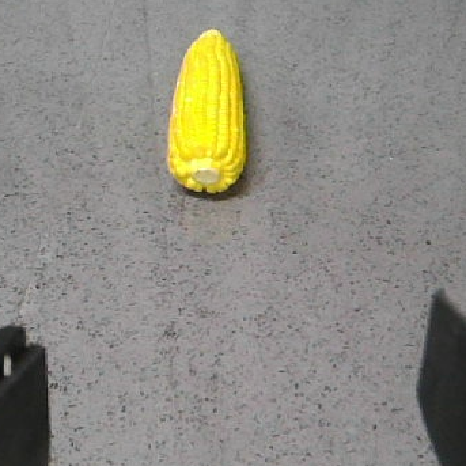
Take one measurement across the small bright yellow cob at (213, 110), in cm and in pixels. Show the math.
Real span ≈ 4.8 cm
Endpoints: (171, 110), (242, 110)
Apparent span = 242 - 171 = 71 px
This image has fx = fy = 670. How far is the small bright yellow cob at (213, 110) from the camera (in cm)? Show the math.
Depth = focal length · real span / apparent span = 670 · 4.8 / 71 = 45.3 cm
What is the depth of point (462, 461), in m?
0.10
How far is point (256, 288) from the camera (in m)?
0.39
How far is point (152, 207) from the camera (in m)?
0.43
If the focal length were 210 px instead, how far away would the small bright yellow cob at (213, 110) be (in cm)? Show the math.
Depth = focal length · real span / apparent span = 210 · 4.8 / 71 = 14.2 cm
